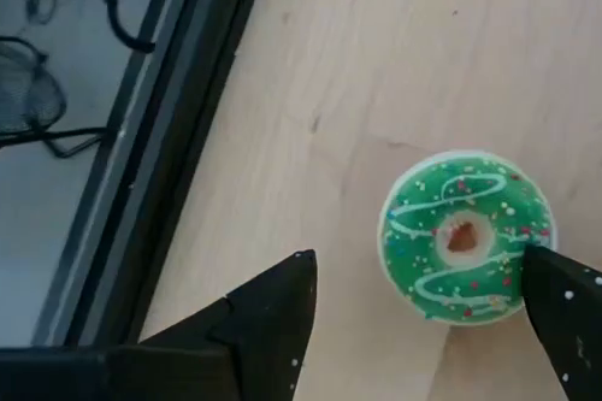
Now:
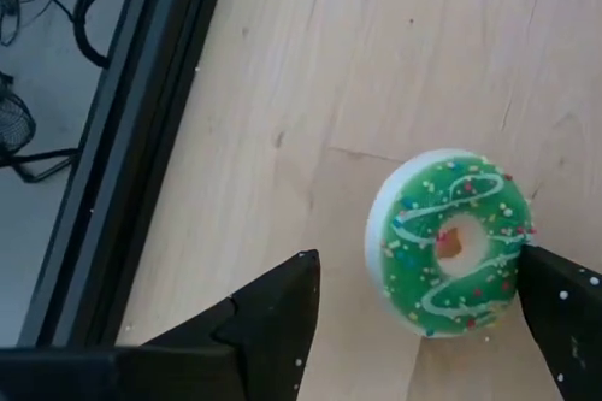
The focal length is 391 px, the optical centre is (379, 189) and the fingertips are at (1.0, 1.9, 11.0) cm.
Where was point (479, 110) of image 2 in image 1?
[520, 106]
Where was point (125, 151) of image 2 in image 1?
[167, 129]
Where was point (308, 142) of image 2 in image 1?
[345, 129]
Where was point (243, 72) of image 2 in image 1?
[282, 57]
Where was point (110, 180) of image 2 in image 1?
[151, 156]
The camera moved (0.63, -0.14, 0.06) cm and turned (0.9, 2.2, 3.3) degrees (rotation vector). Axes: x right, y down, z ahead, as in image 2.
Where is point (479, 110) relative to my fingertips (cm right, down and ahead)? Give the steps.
Match in image 1: (520, 106)
Lens distortion: small
Corrected for the turn = (520, 106) rotated by (-0.9, -2.2, -3.3) degrees = (498, 106)
Shift in x = 498 − 479 = 19 px
Pixels from centre = 498 − 379 = 119 px
Depth = (focal length × move right − pixels from centre × move ahead) ÷ shift = (391 × 0.63 − 119 × 0.06) ÷ 19 = (246.33 − 7.14) ÷ 19 = 239.19 ÷ 19 = 12.6 cm
Right of the camera = (x − centre x) × depth ÷ focal length = (479 − 379) × 12.6 ÷ 391 = 3.2 cm
Down from the camera = (y − centre y) × depth ÷ focal length = (110 − 189) × 12.6 ÷ 391 = -2.5 cm
Offset = (right, down, depth) − fingertips = (3.2, -2.5, 12.6) − (1.0, 1.9, 11.0) = (2.2, -4.4, 1.6) cm
If I closed now, would that point be between the fingertips? no
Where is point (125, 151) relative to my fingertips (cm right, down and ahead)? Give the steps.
Match in image 1: (167, 129)
Lens distortion: small
Corrected for the turn = (167, 129) rotated by (-0.9, -2.2, -3.3) degrees = (145, 147)
Shift in x = 145 − 125 = 20 px
Pixels from centre = 145 − 379 = -234 px
Depth = (focal length × move right − pixels from centre × move ahead) ÷ shift = (391 × 0.63 − (-234) × 0.06) ÷ 20 = (246.33 − (-14.04)) ÷ 20 = 260.37 ÷ 20 = 13.0 cm
Right of the camera = (x − centre x) × depth ÷ focal length = (125 − 379) × 13.0 ÷ 391 = -8.4 cm
Down from the camera = (y − centre y) × depth ÷ focal length = (151 − 189) × 13.0 ÷ 391 = -1.3 cm
Offset = (right, down, depth) − fingertips = (-8.4, -1.3, 13.0) − (1.0, 1.9, 11.0) = (-9.4, -3.2, 2.0) cm
If I closed now, would that point be between the fingertips? no
